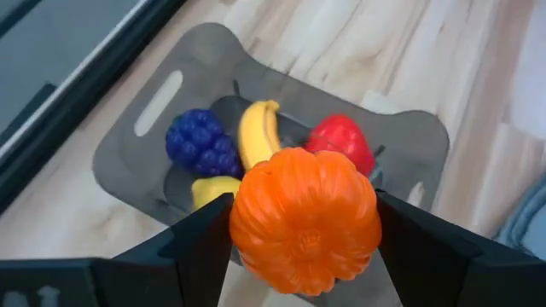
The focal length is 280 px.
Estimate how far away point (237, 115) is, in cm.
26.5
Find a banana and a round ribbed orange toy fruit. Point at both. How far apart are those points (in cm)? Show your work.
Banana: at (258, 135), depth ≈ 21.9 cm
Round ribbed orange toy fruit: at (305, 223), depth ≈ 8.1 cm
Offset in the image plane ≈ 4.2 cm
Depth offset = 21.9 − 8.1 = 13.8 cm
Straight-line distance = √(offset in the image plane² + depth offset²) = √(4.2² + 13.8²) = 14.4 cm
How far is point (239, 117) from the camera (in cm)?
26.5
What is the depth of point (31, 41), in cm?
139.5
